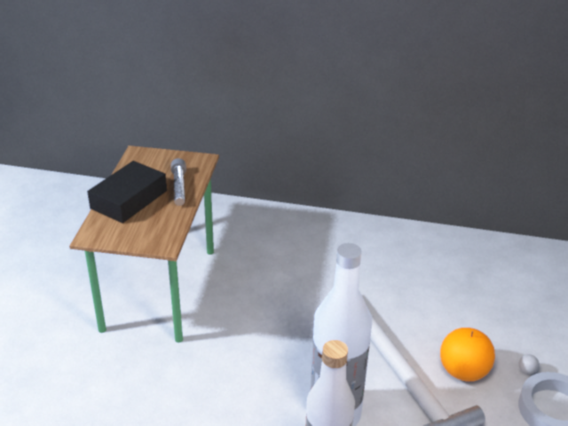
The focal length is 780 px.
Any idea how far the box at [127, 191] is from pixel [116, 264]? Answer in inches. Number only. 10.1
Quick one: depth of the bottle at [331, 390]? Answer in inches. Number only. 37.0
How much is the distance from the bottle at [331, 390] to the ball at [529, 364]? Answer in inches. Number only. 15.6
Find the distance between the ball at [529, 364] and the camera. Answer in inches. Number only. 46.6
